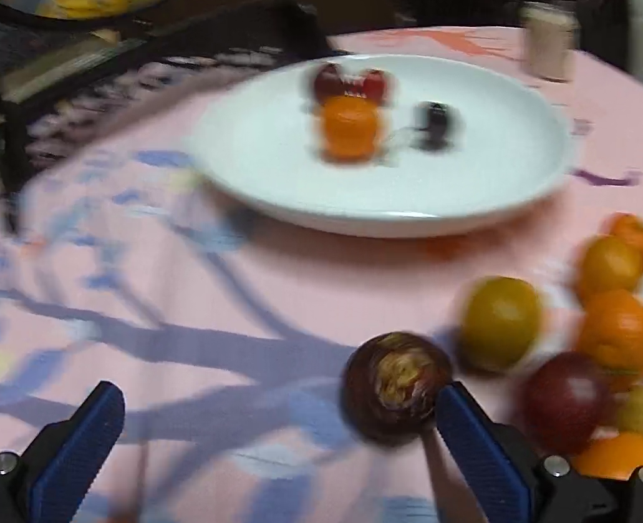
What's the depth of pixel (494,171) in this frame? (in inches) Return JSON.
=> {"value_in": 8.6}
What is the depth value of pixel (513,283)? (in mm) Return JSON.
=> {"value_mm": 129}
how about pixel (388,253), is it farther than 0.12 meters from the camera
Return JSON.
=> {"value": true}
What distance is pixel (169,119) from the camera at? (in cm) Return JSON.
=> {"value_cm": 34.4}
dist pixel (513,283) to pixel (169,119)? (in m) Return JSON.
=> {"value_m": 0.343}
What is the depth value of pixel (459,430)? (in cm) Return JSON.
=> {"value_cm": 9.4}
